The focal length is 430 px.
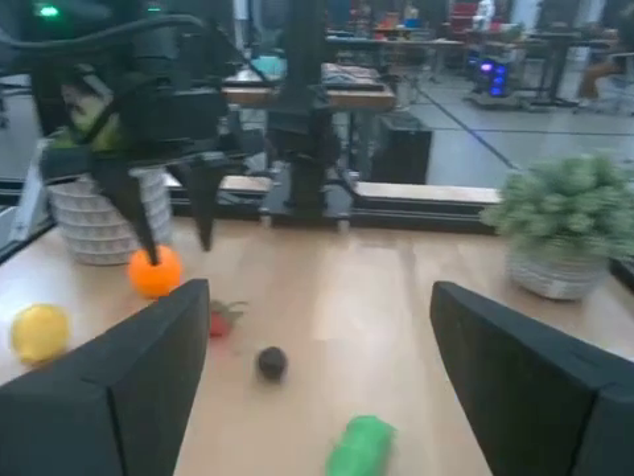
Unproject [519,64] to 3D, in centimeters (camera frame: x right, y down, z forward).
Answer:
(221.5, -190.8, 485.3)

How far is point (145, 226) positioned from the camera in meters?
0.327

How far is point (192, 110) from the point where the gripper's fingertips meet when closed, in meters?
0.221

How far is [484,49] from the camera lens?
490.6cm

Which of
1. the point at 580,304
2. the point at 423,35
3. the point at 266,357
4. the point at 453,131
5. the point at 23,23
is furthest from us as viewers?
the point at 423,35

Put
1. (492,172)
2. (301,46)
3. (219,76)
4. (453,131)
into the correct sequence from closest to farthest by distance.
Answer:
(301,46)
(219,76)
(492,172)
(453,131)

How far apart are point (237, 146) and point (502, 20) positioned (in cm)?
534.9

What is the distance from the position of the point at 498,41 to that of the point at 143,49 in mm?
5378

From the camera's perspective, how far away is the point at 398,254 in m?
0.543

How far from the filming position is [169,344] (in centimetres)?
7.5

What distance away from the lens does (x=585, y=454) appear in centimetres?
6.5

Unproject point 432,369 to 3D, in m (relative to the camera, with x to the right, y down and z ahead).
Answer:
(0.095, 0.109, 0.364)

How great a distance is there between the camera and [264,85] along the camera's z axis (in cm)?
188.2

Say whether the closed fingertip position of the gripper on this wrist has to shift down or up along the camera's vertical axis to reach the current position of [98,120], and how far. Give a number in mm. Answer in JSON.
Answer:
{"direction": "up", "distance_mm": 106}

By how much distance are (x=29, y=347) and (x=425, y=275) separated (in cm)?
39.5

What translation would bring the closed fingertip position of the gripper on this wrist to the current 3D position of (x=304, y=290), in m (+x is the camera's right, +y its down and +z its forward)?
(-0.016, 0.038, 0.353)

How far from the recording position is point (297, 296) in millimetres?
449

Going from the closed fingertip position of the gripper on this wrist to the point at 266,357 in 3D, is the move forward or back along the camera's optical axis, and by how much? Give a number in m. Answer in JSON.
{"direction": "forward", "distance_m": 0.229}

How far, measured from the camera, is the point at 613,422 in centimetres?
6.0

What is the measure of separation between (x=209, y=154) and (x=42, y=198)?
1.181 feet

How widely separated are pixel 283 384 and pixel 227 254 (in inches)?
8.83

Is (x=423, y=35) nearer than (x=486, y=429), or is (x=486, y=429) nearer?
(x=486, y=429)

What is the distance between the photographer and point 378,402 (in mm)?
329

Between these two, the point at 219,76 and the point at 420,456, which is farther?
the point at 219,76

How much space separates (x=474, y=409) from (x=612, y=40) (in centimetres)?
568.7

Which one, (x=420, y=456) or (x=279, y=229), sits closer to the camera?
(x=420, y=456)

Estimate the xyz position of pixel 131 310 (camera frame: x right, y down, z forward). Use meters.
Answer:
(-0.185, 0.072, 0.414)
